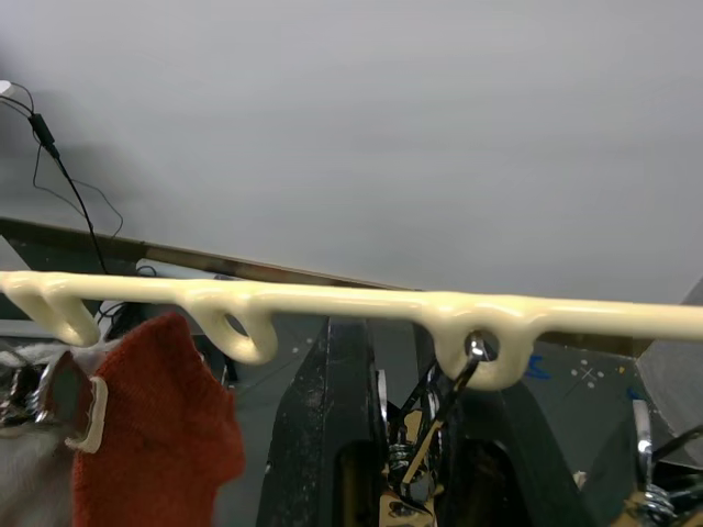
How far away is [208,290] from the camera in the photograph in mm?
72

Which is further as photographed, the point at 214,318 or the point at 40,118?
the point at 40,118

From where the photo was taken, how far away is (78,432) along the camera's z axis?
11.1 cm

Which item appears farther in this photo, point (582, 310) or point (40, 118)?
point (40, 118)

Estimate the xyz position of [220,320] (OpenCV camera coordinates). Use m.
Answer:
(-0.023, 0.010, 0.076)

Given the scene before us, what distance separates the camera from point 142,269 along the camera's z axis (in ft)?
3.930

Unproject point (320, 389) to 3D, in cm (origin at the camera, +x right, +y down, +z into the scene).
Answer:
(-0.5, 2.0, 7.0)

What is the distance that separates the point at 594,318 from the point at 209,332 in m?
0.063

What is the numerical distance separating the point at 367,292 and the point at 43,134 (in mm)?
1031

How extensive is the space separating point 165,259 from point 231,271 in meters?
0.213

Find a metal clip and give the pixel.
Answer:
(412, 440)

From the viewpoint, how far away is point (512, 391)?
2.78 inches

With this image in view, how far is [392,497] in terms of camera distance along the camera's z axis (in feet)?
0.237

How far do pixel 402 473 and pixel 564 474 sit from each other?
0.087 feet

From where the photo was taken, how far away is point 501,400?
69 mm

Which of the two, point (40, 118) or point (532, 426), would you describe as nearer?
point (532, 426)

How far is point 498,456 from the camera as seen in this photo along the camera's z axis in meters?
0.063

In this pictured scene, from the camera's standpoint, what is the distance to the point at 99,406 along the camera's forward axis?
0.381 ft
